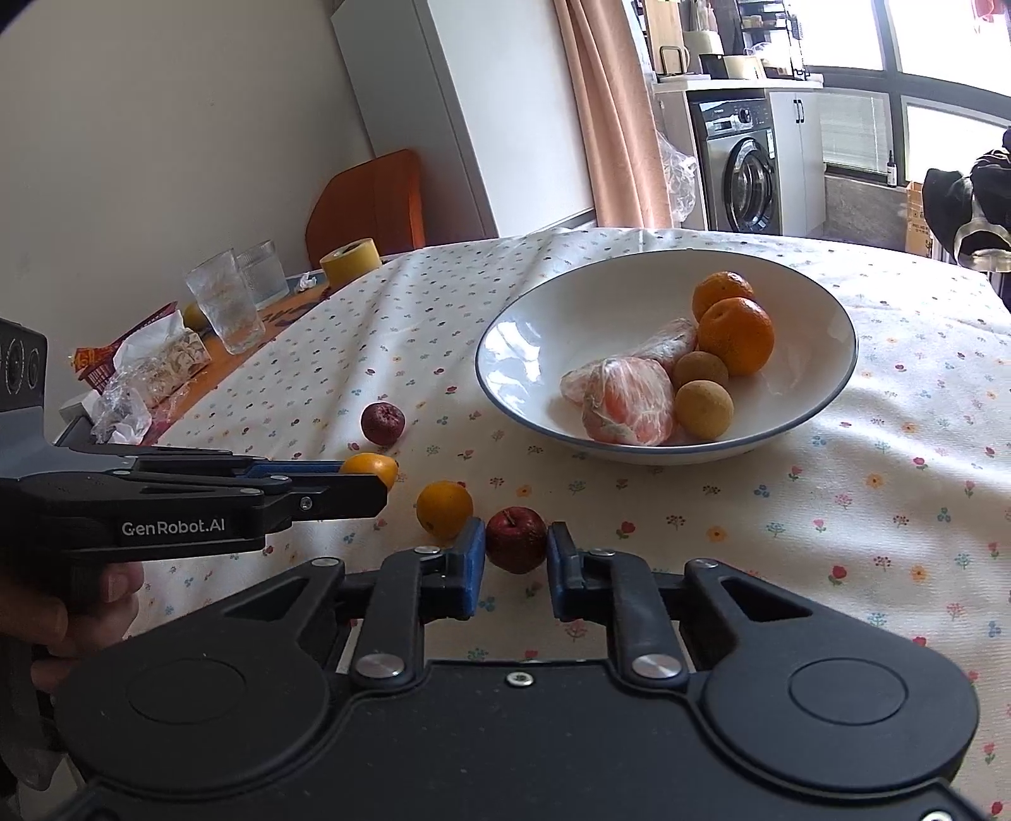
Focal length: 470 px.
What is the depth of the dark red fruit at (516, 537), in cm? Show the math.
Physical size ≈ 2.0 cm
Opposite edges: (516, 506), (516, 573)
Apparent size = 573 - 506 = 67 px
Depth = focal length · physical size / apparent size = 470 · 2.0 / 67 = 14.0 cm
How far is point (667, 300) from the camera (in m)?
0.303
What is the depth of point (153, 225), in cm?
93.9
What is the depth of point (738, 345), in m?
0.221
